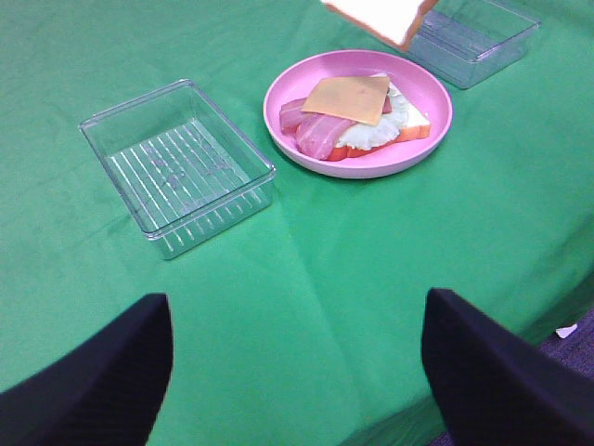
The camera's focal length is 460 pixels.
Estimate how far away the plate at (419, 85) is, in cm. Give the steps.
Actual size ~ 20.8 cm
Edges: (264, 113), (452, 113)
Size in the image = 452 - 264 = 188 px
Depth = focal length * actual size / size in the image = 460 * 20.8 / 188 = 50.9 cm
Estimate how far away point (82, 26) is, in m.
0.721
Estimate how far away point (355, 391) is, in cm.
34.6
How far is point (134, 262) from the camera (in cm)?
42.8
